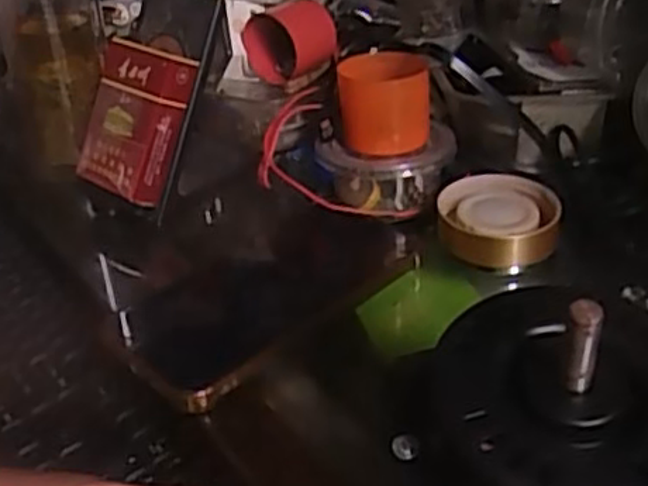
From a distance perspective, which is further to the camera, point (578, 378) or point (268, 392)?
point (268, 392)

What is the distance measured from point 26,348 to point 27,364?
0.017 m

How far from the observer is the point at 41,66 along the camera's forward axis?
0.546 metres

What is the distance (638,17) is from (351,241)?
0.214m

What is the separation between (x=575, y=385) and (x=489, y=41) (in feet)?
1.052

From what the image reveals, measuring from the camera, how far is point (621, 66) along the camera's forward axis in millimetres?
505

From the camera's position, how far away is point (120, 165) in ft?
1.655

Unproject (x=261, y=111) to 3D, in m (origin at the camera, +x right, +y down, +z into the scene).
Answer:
(-0.040, -0.083, 0.539)

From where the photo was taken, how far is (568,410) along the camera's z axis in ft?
0.912

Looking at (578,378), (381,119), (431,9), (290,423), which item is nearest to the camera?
(578,378)

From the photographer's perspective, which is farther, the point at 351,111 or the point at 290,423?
the point at 351,111

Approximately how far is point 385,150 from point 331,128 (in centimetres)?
3.4

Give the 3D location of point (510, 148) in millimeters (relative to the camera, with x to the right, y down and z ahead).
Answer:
(115, -59, 539)

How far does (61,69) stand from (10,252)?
208 millimetres

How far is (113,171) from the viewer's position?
19.95 inches

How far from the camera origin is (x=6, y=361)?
58.2 centimetres

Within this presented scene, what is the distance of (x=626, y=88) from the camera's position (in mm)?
500

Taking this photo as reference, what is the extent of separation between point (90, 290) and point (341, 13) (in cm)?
26.7

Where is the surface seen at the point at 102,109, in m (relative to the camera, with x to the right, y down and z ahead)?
(-0.135, -0.081, 0.516)

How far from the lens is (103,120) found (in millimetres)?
514

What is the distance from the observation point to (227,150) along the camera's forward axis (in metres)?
0.571

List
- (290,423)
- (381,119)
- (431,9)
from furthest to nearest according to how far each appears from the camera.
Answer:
(431,9) > (381,119) > (290,423)

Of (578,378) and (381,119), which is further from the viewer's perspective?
(381,119)
